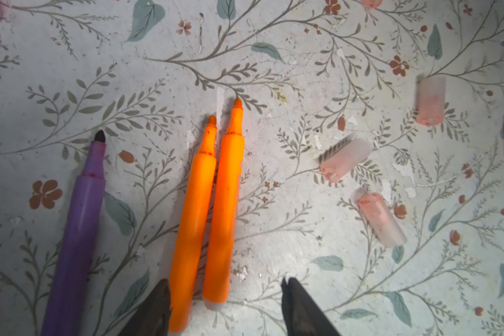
(1) Which side of the translucent pale pen cap at (373, 207), left or right in the camera view, faces away from the orange pen at (217, 281)?
Solution: right
(2) Copying the photo's arrangement of the translucent pale pen cap at (373, 207) and the orange pen at (217, 281) onto a shelf, which side would the translucent pale pen cap at (373, 207) occupy, right or left?
Solution: right
(3) If a waterline drawn on the image rose steadily from its bottom edge, which of the translucent pale pen cap at (373, 207) or the purple pen at (68, 285) would it reach first?
Solution: the purple pen
